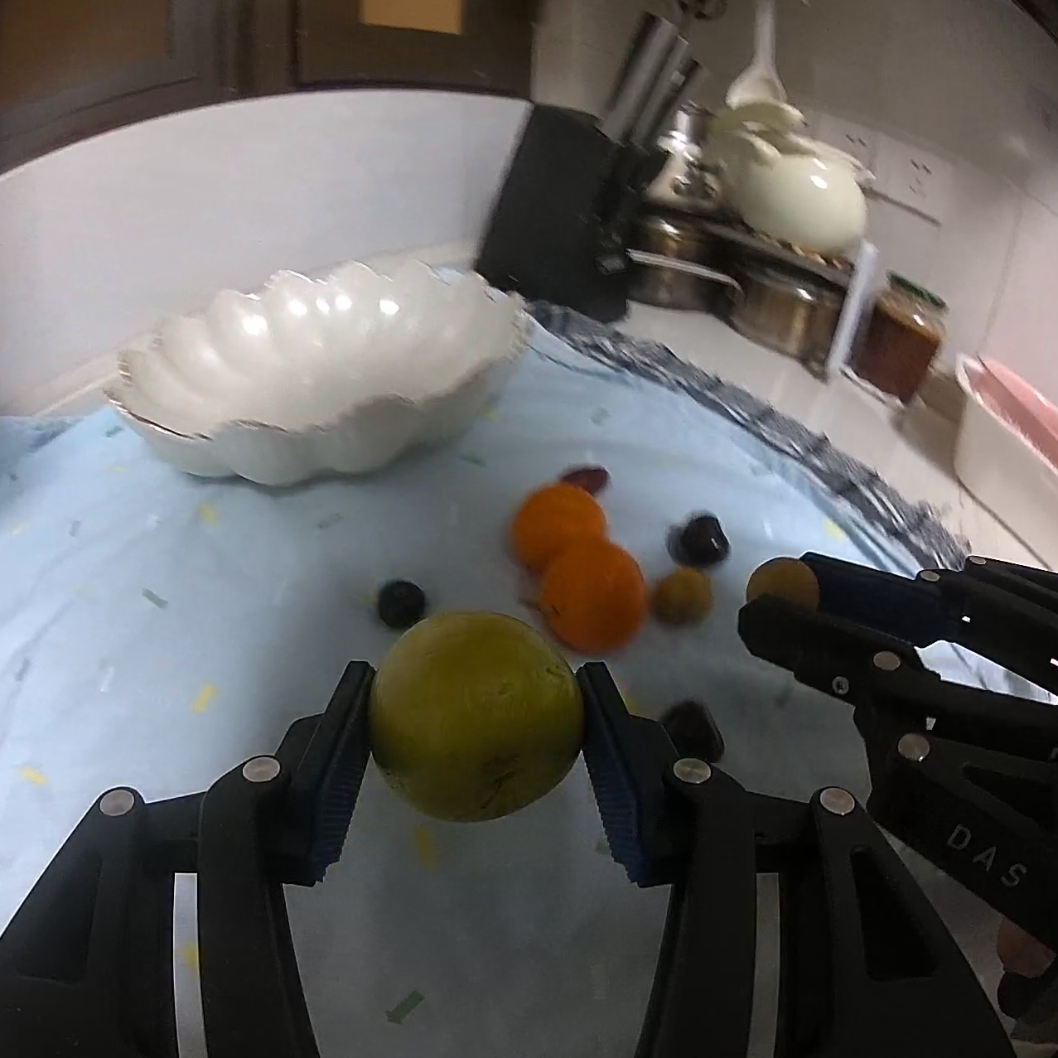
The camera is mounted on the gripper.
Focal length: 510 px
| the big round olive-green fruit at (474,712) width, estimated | 4 centimeters |
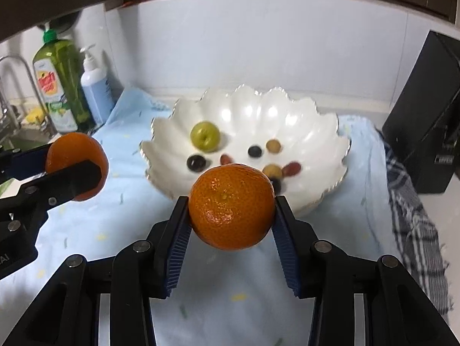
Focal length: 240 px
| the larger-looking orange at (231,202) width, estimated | 4 centimeters |
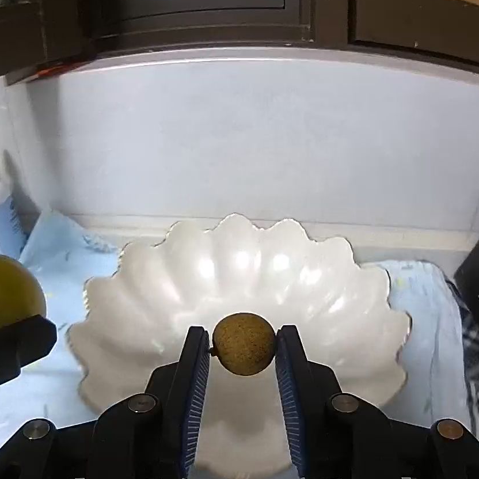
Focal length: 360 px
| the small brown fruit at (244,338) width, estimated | 2 centimeters |
